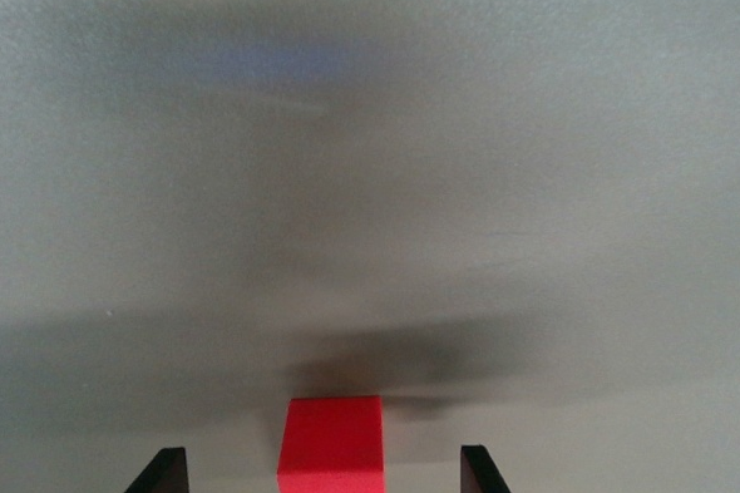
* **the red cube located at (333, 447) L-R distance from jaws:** right 0.3 cm
